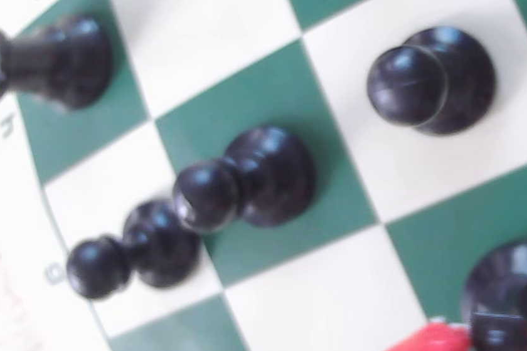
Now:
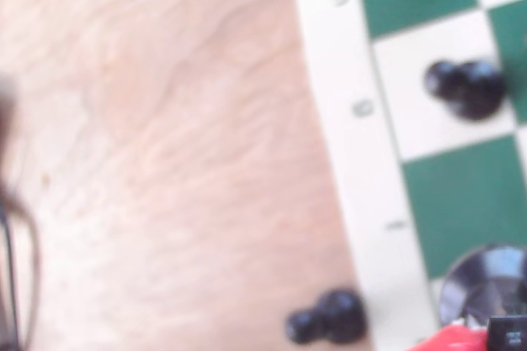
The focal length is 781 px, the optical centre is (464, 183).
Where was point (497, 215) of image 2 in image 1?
out of view
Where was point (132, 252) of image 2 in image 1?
out of view
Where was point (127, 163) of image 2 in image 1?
out of view
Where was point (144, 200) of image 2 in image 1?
out of view
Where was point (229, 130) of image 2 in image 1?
out of view
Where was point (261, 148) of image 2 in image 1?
out of view
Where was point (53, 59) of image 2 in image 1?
out of view
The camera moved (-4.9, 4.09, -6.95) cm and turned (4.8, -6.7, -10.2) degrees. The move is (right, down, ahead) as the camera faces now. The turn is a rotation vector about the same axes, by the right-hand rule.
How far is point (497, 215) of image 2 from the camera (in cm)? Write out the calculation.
Same point in image 1: out of view, so can't triangulate
Estimated depth ≈ 22.0 cm
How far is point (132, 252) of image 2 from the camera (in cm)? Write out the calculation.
Same point in image 1: out of view, so can't triangulate
Estimated depth ≈ 26.4 cm
